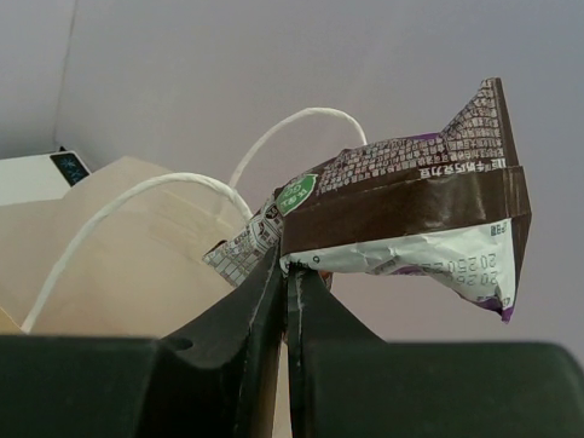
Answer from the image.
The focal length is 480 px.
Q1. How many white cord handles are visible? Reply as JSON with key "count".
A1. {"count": 2}

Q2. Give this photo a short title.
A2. Gripper Holding a Snack Wrapper

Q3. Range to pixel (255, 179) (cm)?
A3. 47.3 centimetres.

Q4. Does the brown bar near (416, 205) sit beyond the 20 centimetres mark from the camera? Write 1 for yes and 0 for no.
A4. 0

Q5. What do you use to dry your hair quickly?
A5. A hair dryer

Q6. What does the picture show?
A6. A black gripper holds a crinkled brown and white food wrapper in front of a tan bag with white handles, against a plain grey background.

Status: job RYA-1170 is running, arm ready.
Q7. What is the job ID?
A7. RYA-1170

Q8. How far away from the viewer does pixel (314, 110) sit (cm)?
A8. 40.9 centimetres.

